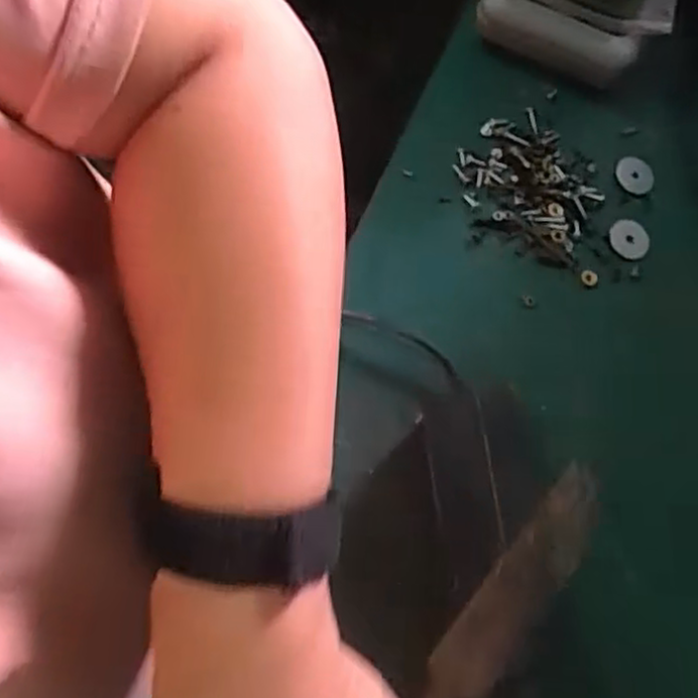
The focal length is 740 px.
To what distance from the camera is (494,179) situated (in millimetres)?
529

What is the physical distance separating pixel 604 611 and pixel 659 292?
0.784 feet

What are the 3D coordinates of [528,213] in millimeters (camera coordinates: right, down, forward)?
(132, -102, 525)

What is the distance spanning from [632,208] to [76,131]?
425 mm

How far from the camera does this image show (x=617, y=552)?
575mm

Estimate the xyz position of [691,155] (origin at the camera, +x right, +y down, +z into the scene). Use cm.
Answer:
(26.1, -14.9, 53.6)

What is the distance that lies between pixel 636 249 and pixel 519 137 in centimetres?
11.9

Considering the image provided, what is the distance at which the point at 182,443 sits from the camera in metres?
0.246

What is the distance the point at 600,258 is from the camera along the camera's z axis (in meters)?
0.520

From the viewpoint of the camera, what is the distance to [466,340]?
0.541 meters

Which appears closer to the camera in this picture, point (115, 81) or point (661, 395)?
point (115, 81)

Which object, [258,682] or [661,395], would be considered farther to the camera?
[661,395]

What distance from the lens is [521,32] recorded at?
1.713 feet

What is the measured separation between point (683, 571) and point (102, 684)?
1.393 feet

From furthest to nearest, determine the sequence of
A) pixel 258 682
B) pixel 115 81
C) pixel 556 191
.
1. pixel 556 191
2. pixel 258 682
3. pixel 115 81

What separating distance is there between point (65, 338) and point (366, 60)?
655 mm

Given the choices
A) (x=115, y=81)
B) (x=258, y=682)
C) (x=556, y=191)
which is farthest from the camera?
(x=556, y=191)

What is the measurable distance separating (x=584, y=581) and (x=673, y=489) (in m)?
0.095

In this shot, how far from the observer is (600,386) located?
1.783 ft

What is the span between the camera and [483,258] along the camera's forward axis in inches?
20.49

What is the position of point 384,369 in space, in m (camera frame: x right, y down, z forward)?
(0.025, 0.010, 0.501)

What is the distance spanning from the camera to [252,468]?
0.246 m

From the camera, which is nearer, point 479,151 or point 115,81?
point 115,81
